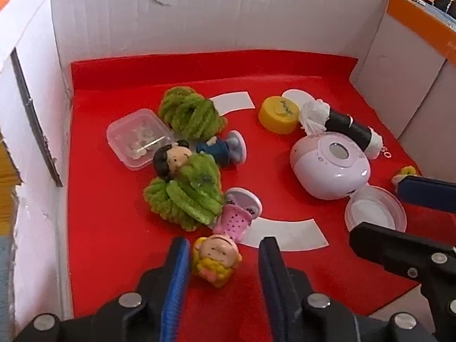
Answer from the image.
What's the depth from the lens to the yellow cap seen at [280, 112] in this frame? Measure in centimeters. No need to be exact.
From where the picture was taken, the yellow cap seen at [280, 112] is about 20 cm away.
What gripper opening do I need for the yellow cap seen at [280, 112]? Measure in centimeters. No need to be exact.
The width of the yellow cap seen at [280, 112] is 3 cm.
